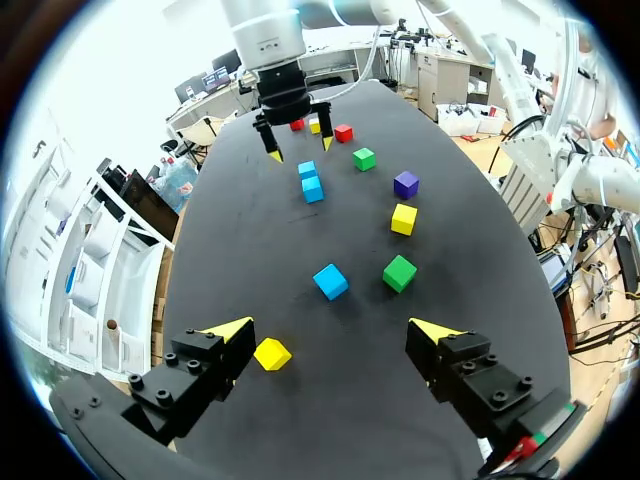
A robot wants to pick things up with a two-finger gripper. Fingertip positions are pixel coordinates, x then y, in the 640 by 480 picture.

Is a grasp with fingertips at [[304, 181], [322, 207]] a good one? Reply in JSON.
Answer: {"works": true}

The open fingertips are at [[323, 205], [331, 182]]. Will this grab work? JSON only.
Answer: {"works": false, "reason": "slips"}

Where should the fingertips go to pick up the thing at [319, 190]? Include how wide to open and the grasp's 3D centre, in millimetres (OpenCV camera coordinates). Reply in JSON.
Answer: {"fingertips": [[300, 197], [327, 188]], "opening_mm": 50, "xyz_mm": [-28, -92, 367]}

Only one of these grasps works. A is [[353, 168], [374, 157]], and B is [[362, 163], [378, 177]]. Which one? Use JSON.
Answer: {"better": "A", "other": "finger_hits_object"}

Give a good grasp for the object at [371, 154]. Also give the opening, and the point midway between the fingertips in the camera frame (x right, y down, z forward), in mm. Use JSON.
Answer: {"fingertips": [[349, 169], [378, 157]], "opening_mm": 66, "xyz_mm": [67, -158, 384]}

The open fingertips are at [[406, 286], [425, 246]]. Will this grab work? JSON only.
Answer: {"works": false, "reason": "finger_hits_object"}

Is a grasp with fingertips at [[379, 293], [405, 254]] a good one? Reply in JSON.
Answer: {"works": true}

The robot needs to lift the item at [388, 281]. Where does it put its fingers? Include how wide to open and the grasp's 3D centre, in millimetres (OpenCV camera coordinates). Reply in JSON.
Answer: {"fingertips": [[386, 298], [419, 265]], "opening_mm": 64, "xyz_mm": [95, 47, 257]}

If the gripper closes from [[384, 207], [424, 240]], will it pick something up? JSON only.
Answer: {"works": true}

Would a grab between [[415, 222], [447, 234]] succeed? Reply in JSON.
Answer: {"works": false, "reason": "finger_hits_object"}

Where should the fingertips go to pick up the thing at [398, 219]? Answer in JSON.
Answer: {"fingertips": [[387, 218], [420, 228]]}

